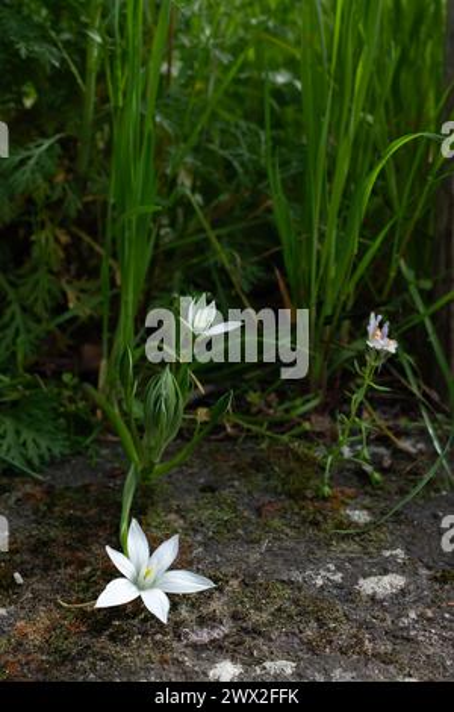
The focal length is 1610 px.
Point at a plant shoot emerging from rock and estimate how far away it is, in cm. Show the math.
Position in the image: (357, 399)
Edge pixels: (329, 494), (382, 317)
Span in pixels = sqrt((382 - 329)^2 + (494 - 317)^2) = 185 px
Real span ≈ 7.2 cm
Depth = focal length * real span / span in pixels = 1610 * 7.2 / 185 = 62.7 cm
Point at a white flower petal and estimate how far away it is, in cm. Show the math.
Position in the image: (183, 582)
Edge pixels: (156, 582), (214, 583)
Span in pixels = sqrt((214 - 156)^2 + (583 - 582)^2) = 58 px
Real span ≈ 2.0 cm
Depth = focal length * real span / span in pixels = 1610 * 2.0 / 58 = 55.5 cm
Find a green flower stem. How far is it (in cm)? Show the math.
Position in the image: (127, 505)
Edge pixels: (124, 555), (133, 465)
Span in pixels = sqrt((133 - 124)^2 + (555 - 465)^2) = 90 px
Real span ≈ 3.3 cm
Depth = focal length * real span / span in pixels = 1610 * 3.3 / 90 = 59.0 cm
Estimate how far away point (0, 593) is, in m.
0.57
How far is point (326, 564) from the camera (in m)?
0.59
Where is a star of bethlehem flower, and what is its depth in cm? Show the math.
Position in the image: (149, 574)
Edge pixels: (118, 570), (214, 583)
Span in pixels = sqrt((214 - 118)^2 + (583 - 570)^2) = 97 px
Real span ≈ 3.3 cm
Depth = focal length * real span / span in pixels = 1610 * 3.3 / 97 = 54.8 cm
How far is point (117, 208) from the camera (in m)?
0.64
